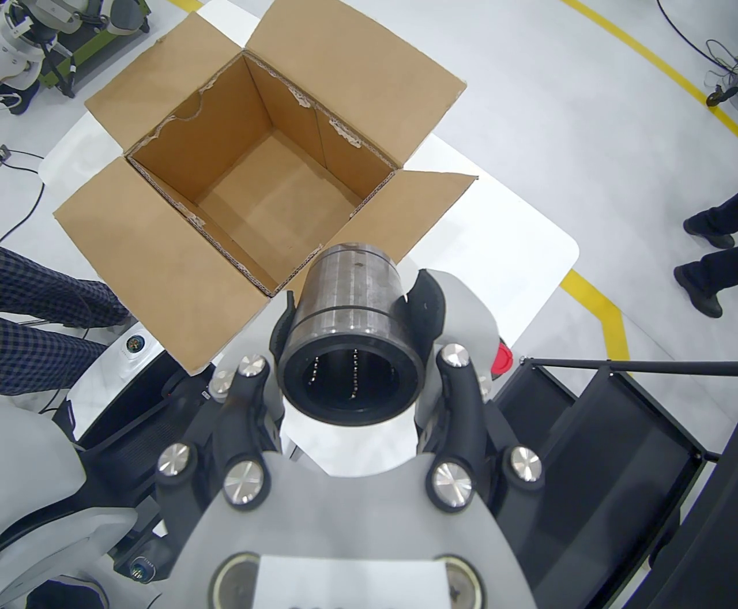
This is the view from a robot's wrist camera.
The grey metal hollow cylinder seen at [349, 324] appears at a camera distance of 0.088 metres.
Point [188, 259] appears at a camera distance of 0.329 metres.
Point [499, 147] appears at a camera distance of 1.183 metres.
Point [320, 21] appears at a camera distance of 0.349 metres.
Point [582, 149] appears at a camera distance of 1.171 metres.
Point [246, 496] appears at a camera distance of 0.054 metres.
